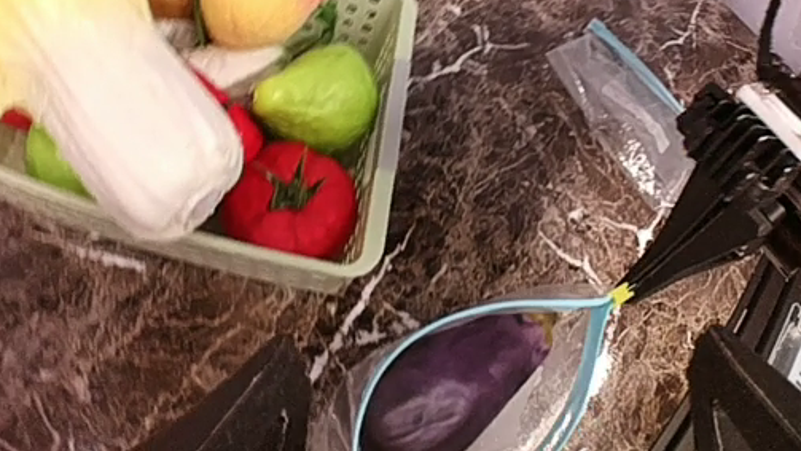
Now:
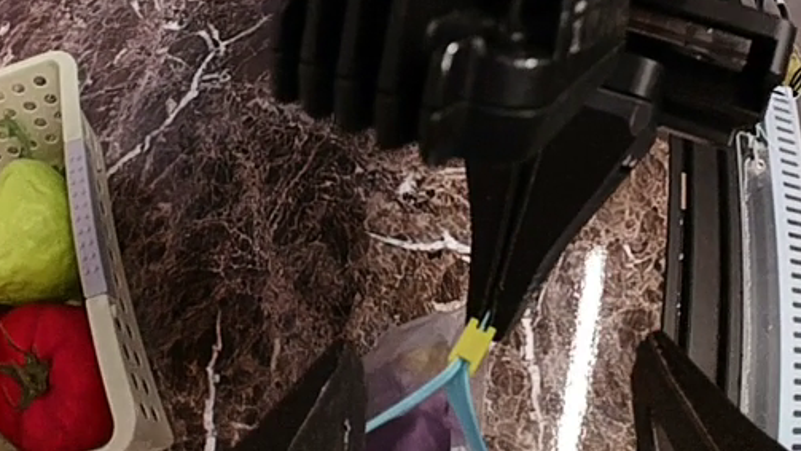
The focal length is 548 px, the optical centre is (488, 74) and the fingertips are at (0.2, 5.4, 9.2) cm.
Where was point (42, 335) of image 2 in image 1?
[311, 172]
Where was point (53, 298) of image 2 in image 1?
[321, 151]
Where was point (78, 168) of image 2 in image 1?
[401, 82]
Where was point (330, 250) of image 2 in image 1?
[508, 227]
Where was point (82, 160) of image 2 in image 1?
[404, 78]
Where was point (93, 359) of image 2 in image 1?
[348, 207]
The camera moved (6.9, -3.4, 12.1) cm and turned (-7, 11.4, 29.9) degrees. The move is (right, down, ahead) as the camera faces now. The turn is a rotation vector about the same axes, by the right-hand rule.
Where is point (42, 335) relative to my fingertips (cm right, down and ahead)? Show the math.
Same point in image 1: (311, 172)
Lens distortion: too large to triangulate
Depth ≈ 15.8 cm
Right of the camera ≈ -18.8 cm
Down from the camera ≈ 11.0 cm
From the fingertips = (right, down, depth) - fingertips = (-18.8, 11.0, 15.8) - (0.2, 5.4, 9.2) = (-19.0, 5.6, 6.6) cm
Would closing now pinch that exact spot? no
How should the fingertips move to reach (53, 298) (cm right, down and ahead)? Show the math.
Same point in image 1: (321, 151)
Lens distortion: too large to triangulate
Depth ≈ 18.5 cm
Right of the camera ≈ -20.4 cm
Down from the camera ≈ 10.5 cm
From the fingertips = (right, down, depth) - fingertips = (-20.4, 10.5, 18.5) - (0.2, 5.4, 9.2) = (-20.6, 5.1, 9.3) cm
Would closing now pinch that exact spot? no
